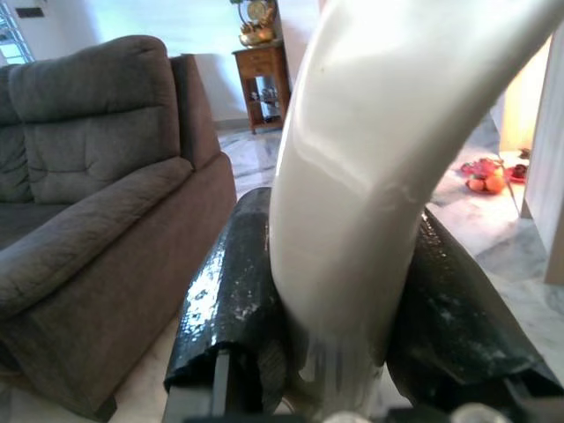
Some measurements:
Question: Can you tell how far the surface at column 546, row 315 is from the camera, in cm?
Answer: 103.0

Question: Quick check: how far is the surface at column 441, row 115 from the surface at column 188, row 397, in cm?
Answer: 9.5

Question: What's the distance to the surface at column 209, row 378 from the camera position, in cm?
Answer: 9.7

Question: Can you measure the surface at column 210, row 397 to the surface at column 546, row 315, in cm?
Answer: 125.1

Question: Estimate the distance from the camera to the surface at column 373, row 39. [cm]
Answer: 7.7

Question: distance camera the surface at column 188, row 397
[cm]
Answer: 9.7

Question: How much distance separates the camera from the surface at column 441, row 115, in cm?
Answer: 7.6

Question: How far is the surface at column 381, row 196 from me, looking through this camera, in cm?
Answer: 8.4

